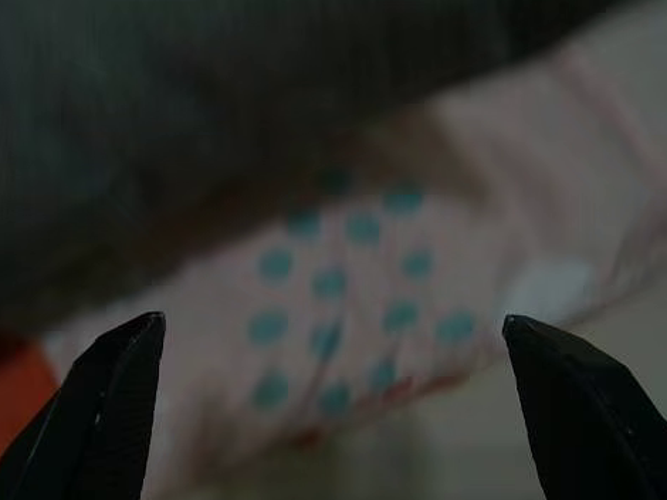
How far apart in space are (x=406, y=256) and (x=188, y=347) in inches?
3.26

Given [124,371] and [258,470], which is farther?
[258,470]

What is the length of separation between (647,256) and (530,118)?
8.6 centimetres

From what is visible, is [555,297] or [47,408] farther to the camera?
[555,297]

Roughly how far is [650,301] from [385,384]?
0.135 metres

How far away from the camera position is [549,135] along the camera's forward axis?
9.50 inches

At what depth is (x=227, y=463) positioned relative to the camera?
0.229 metres

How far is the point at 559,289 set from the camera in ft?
0.776

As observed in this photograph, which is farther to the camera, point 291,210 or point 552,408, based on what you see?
point 291,210

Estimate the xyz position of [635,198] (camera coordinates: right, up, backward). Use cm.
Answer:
(12.2, 2.1, -24.3)

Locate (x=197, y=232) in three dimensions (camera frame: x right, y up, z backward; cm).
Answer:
(-4.8, 0.6, -20.1)

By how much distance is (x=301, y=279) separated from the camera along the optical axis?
0.198 m

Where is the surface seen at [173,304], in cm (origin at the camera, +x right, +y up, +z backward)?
(-5.4, -1.8, -18.8)

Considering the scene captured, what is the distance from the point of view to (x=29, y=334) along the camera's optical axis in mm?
190

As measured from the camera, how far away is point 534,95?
9.98 inches

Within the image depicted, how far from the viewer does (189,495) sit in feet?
0.764

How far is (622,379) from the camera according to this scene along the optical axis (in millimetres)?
89

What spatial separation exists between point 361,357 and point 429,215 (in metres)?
0.057

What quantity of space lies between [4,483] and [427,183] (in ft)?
0.576

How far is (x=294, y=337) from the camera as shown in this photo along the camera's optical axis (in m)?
0.198

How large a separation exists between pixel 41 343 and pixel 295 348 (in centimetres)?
8.8
